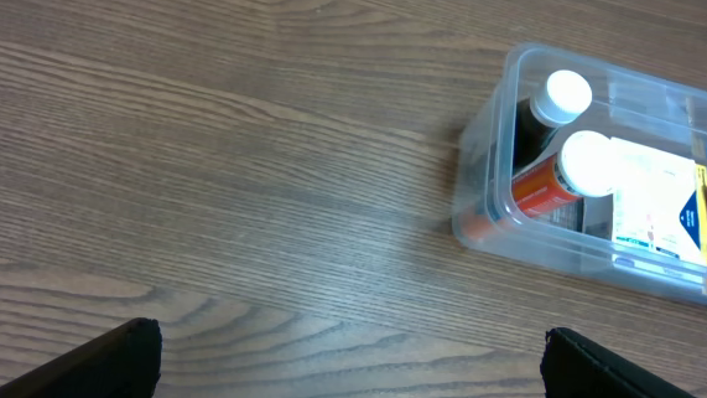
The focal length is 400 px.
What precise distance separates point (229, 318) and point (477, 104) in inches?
10.86

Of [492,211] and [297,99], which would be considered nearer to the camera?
[492,211]

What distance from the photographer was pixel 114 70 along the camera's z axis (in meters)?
0.317

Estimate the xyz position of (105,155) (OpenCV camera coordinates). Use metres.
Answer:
(-0.184, -0.032, 0.296)

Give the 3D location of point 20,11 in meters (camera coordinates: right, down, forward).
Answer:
(-0.267, -0.150, 0.318)

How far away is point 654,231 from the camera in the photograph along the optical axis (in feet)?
1.017

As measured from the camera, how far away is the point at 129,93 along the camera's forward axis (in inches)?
12.33

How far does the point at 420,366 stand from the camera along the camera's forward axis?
291 millimetres

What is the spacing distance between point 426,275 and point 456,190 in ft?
0.255

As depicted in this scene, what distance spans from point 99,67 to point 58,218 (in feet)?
0.407

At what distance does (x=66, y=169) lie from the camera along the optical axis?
0.288m

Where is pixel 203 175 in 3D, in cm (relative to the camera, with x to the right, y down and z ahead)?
(-11.4, -1.8, 30.4)

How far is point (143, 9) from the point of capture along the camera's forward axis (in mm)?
338

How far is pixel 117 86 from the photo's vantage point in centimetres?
31.3

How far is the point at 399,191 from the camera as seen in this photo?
0.329 m

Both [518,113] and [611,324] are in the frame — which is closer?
[518,113]

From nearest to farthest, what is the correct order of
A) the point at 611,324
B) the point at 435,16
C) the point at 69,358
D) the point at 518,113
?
the point at 69,358 → the point at 518,113 → the point at 611,324 → the point at 435,16

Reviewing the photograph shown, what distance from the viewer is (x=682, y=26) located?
449 mm

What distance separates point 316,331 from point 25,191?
22.8cm

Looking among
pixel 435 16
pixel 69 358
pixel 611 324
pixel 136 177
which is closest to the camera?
pixel 69 358

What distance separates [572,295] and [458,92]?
19.9 centimetres

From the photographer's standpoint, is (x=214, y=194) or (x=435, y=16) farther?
(x=435, y=16)

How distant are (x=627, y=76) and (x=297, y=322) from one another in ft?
0.938
